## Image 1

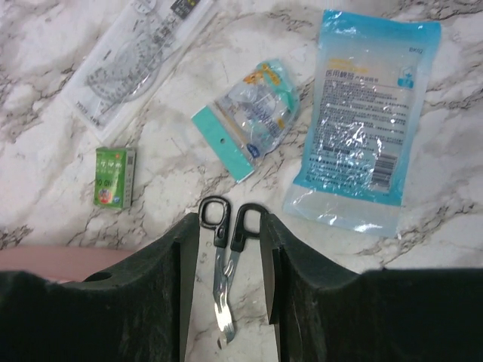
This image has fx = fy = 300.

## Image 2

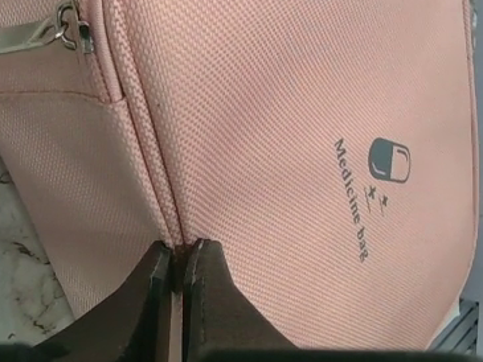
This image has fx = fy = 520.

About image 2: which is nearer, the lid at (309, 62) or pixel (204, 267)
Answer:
pixel (204, 267)
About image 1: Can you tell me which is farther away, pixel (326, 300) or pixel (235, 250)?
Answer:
pixel (235, 250)
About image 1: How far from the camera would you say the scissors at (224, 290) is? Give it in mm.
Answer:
approximately 282 millimetres
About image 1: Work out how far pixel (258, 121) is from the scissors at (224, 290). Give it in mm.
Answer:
approximately 161 millimetres
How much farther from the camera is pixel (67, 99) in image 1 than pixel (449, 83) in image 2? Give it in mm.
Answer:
57 millimetres
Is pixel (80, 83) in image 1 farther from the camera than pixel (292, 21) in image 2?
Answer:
yes
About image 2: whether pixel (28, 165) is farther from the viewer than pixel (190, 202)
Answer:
yes
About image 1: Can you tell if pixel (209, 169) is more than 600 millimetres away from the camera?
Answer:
no
